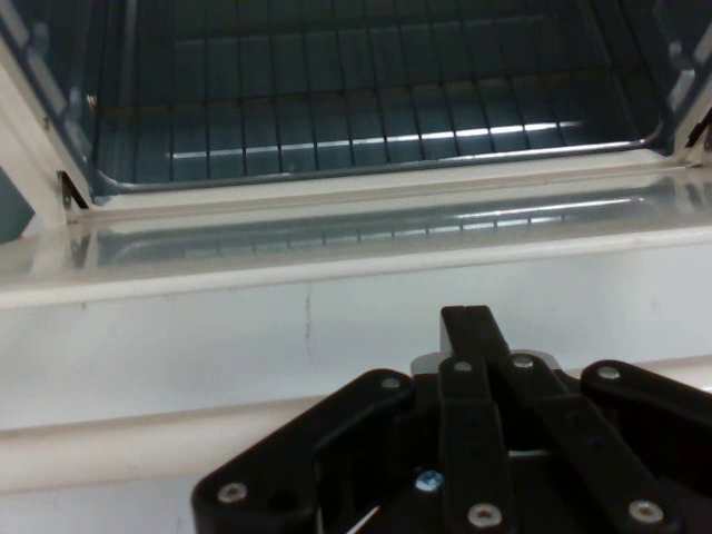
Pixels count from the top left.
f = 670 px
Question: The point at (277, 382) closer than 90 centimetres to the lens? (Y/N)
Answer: Y

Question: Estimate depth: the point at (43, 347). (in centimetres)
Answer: I'd estimate 44 centimetres.

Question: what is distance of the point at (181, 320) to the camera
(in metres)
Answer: 0.45 metres, roughly.

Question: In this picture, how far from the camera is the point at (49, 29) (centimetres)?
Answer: Roughly 38 centimetres.

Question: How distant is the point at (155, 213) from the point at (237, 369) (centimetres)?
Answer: About 12 centimetres.

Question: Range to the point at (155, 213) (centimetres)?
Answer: The point at (155, 213) sits about 44 centimetres away.

